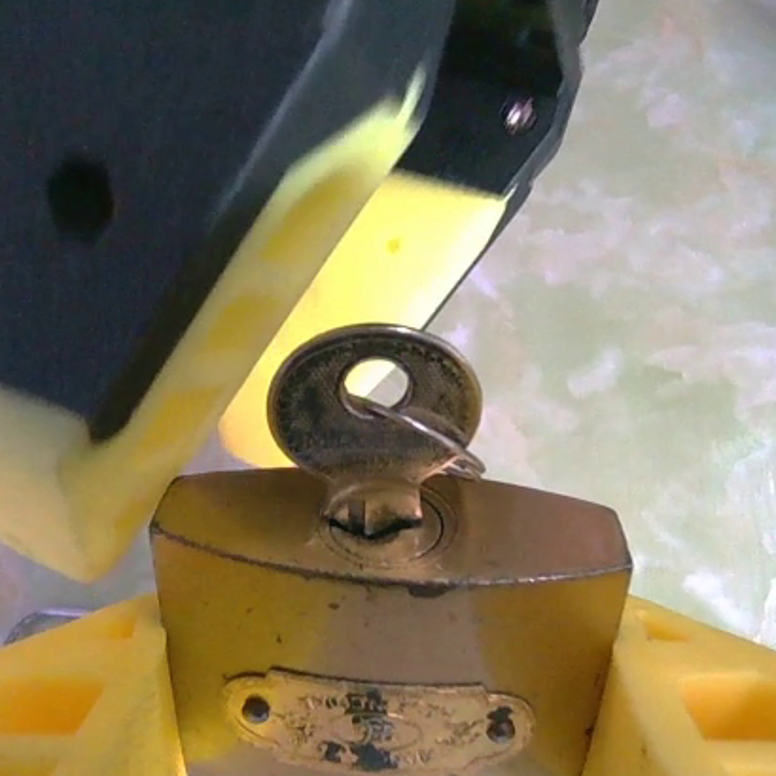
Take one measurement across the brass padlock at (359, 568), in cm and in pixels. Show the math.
Actual size ~ 4.6 cm
Edge pixels: (158, 570), (629, 567)
Size in pixels = sqrt((629 - 158)**2 + (570 - 567)**2) = 471 px
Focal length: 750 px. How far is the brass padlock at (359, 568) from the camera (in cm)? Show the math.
Depth = focal length * actual size / size in pixels = 750 * 4.6 / 471 = 7.3 cm
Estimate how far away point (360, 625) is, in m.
0.071
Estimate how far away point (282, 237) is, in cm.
6.4
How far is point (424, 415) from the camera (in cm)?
7.2
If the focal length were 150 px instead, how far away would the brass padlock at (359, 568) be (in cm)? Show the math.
Depth = focal length * actual size / size in pixels = 150 * 4.6 / 471 = 1.5 cm
